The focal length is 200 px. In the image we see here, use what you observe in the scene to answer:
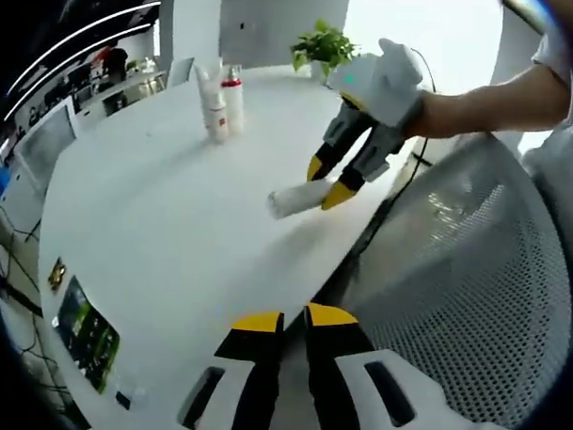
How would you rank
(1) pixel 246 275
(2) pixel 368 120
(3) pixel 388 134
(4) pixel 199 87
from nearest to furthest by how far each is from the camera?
(3) pixel 388 134
(2) pixel 368 120
(1) pixel 246 275
(4) pixel 199 87

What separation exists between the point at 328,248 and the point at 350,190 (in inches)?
3.27

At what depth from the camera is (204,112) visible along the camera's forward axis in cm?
34.8

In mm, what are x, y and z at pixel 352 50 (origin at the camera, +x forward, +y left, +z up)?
(748, -337, 878)

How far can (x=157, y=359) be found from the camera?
139 millimetres

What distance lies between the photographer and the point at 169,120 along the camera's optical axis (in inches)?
19.14

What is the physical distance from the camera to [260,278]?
0.720 feet

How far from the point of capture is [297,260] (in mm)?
238

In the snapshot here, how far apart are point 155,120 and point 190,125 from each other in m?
0.184

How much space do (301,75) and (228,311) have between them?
4.045 ft

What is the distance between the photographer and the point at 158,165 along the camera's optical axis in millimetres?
341

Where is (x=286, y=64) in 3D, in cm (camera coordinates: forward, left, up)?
(225.8, 2.6, 214.5)

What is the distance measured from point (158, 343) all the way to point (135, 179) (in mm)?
310

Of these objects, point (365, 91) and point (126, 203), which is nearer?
point (365, 91)

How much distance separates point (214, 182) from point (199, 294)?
0.187m

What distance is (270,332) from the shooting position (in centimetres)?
7.8

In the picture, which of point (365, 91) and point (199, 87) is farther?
point (199, 87)

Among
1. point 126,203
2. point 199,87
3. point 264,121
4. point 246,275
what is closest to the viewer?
point 246,275

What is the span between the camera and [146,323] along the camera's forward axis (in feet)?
0.535

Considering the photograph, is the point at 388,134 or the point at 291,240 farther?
the point at 291,240

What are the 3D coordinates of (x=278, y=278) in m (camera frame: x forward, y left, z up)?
(0.220, 0.010, -0.073)

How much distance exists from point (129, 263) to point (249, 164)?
0.262 meters

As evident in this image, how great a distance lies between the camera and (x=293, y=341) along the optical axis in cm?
17.7
